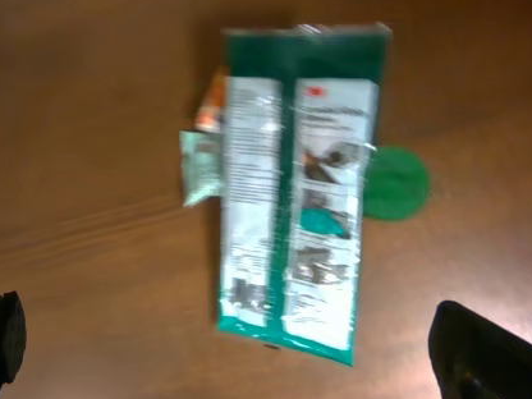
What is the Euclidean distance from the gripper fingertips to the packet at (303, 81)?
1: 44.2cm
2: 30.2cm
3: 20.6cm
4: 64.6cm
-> 2
